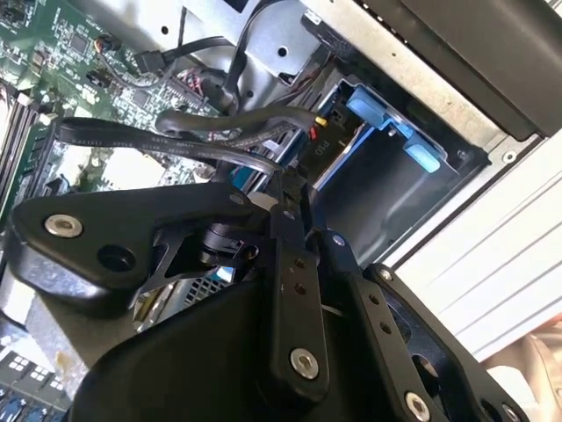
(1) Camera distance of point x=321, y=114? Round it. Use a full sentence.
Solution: Relative to the camera, point x=321, y=114 sits at a depth of 0.15 m.
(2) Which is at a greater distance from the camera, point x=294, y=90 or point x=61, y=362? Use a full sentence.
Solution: Comparing point x=294, y=90 with point x=61, y=362, the object at greater depth is point x=294, y=90.
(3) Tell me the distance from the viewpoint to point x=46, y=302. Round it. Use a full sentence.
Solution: The distance from the camera to point x=46, y=302 is 0.06 m.
